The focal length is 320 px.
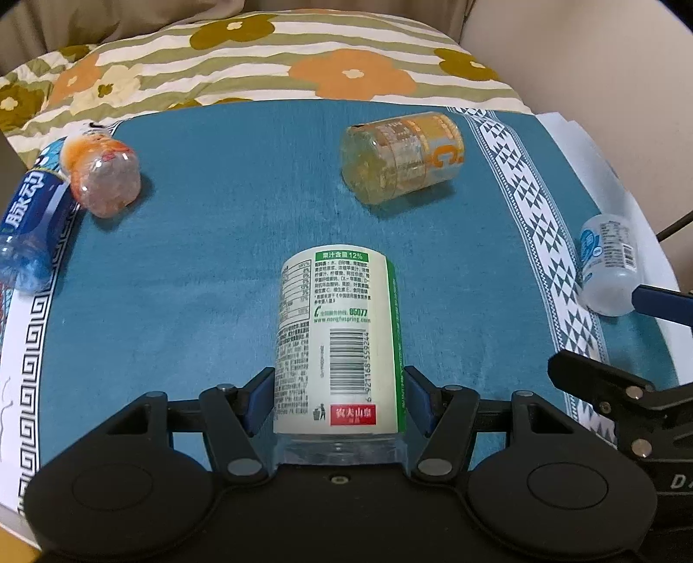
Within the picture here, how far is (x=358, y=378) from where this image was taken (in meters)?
0.124

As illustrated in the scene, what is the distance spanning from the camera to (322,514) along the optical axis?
4.9cm

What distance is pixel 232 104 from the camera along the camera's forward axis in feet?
0.899

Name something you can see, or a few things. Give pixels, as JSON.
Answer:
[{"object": "blue bottle", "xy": [33, 221]}]

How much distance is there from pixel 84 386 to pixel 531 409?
24.3 cm

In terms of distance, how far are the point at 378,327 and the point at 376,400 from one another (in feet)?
0.101

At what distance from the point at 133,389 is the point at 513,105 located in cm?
85.5

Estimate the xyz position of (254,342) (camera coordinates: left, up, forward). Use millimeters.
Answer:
(51, -25, 187)

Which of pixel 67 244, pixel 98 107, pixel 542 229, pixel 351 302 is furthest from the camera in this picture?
pixel 98 107

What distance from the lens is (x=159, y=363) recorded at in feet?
0.572

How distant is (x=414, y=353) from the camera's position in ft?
0.638

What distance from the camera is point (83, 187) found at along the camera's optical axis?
6.54 inches

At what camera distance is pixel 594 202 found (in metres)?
0.276

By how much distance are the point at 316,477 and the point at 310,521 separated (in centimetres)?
1.2

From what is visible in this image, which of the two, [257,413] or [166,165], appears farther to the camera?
[166,165]

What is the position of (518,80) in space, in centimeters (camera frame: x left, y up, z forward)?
(-59.0, 73.1, 76.6)

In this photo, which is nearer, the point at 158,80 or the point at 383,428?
the point at 383,428

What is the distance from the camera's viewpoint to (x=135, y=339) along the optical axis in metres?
0.178
